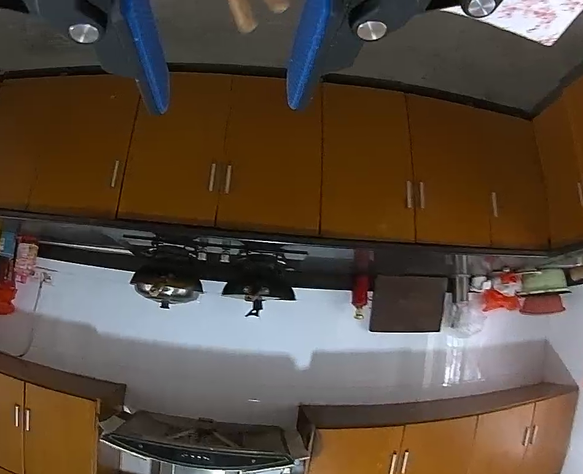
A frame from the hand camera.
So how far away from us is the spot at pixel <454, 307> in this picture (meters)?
1.88 metres
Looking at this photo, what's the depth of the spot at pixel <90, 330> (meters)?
1.69 metres
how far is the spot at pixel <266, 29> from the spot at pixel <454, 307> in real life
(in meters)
1.62 metres
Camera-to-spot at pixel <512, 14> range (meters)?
0.38 metres
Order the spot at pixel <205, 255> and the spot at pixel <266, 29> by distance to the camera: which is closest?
the spot at pixel <266, 29>
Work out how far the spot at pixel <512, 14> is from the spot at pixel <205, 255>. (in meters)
1.33 metres
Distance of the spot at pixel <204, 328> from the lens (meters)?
1.77 metres
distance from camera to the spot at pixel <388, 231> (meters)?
1.37 metres
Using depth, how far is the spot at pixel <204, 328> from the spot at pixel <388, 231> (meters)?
0.98 metres
